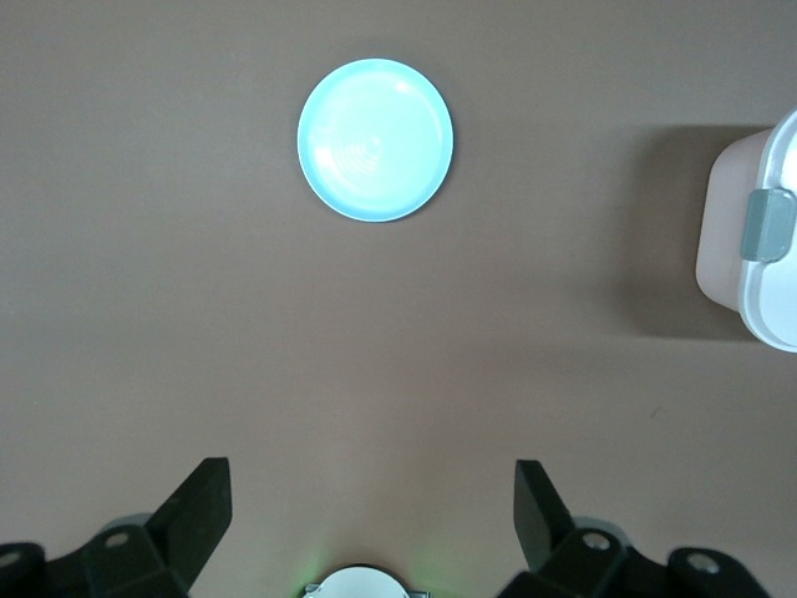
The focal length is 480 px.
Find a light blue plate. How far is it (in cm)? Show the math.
Position in the image: (375, 141)
Edge pixels: (375, 59), (375, 222)
Apparent span = 222 - 59 = 163 px
True span ≈ 18.8 cm
Depth = focal length · true span / apparent span = 480 · 18.8 / 163 = 55.4 cm
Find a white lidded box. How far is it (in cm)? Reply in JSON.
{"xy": [760, 236], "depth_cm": 43.4}
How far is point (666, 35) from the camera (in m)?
0.548
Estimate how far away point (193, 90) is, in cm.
59.0
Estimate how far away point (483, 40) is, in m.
0.560
